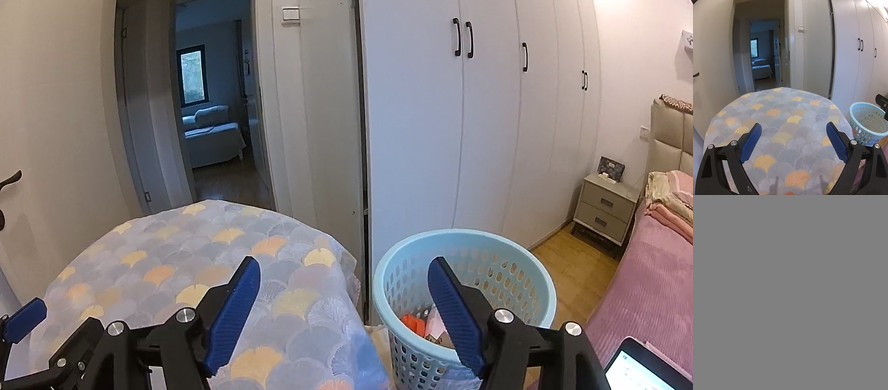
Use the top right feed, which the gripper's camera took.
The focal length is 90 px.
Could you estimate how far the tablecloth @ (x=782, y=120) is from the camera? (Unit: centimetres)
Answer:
~32.8 cm.
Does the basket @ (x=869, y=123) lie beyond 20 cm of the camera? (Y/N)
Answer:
Y.
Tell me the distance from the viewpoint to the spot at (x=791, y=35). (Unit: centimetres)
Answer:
~95.5 cm.
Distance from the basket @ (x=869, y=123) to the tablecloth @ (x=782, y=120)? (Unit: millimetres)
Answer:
~534 mm.
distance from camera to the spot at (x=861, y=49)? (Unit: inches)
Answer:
~24.2 in.
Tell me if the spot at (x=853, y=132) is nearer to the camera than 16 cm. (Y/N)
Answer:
N.
